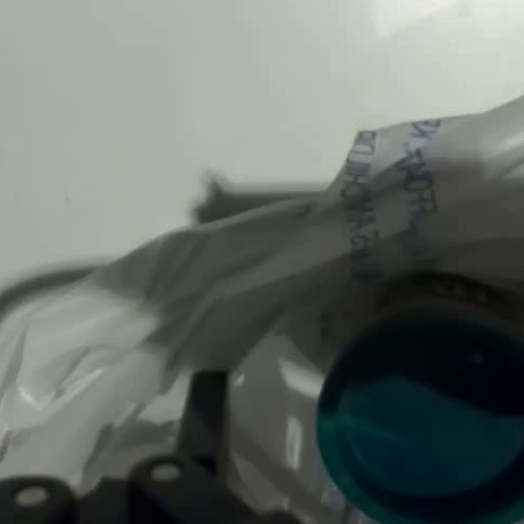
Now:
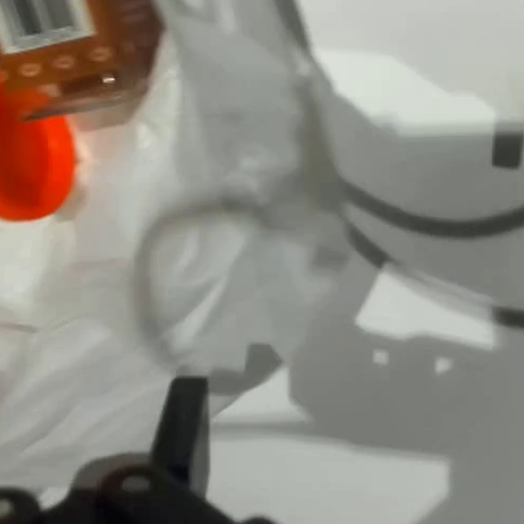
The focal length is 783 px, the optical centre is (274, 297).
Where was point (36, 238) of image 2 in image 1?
out of view
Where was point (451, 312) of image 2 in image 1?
out of view
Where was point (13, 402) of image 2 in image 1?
out of view
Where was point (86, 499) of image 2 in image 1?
on the gripper
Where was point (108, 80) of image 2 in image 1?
out of view
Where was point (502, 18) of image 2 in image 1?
out of view
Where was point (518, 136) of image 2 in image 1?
out of view
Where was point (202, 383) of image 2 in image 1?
on the gripper
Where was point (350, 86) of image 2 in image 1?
out of view
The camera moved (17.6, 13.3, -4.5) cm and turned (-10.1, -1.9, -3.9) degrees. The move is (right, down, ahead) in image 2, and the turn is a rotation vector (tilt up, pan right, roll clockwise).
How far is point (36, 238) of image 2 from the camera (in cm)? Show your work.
Same point in image 1: out of view, so can't triangulate
Depth ≈ 30.0 cm
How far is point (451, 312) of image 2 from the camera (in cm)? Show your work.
Same point in image 1: out of view, so can't triangulate
Depth ≈ 27.2 cm
